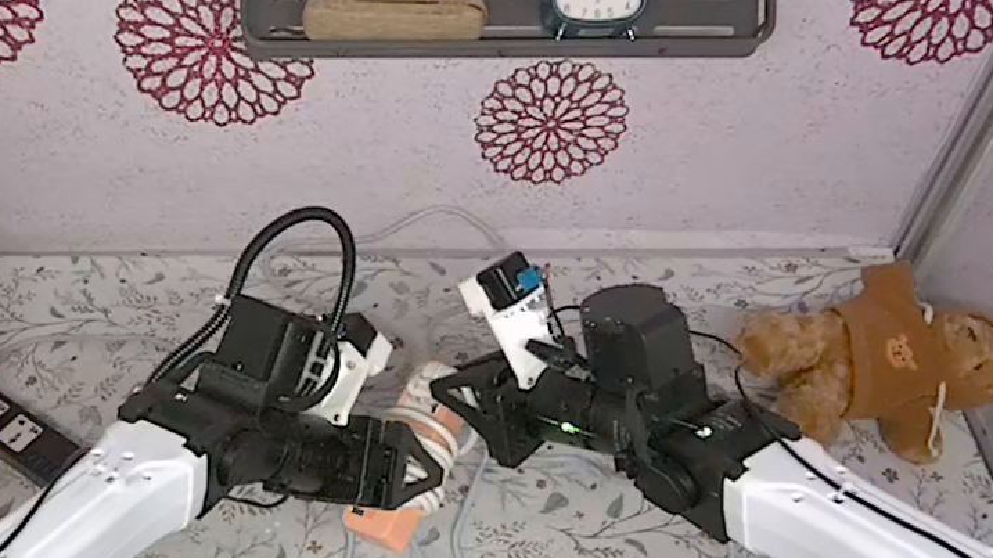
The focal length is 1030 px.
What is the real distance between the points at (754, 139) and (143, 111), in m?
0.683
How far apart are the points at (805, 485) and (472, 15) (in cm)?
52.0
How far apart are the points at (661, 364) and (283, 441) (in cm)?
26.4
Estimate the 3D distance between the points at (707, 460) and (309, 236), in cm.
73.8
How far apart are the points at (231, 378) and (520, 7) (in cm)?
47.4
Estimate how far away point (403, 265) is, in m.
1.247
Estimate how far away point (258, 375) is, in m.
0.689
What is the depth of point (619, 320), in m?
0.651
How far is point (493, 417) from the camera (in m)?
0.740
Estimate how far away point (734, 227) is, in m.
1.271
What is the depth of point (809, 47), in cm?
107.8
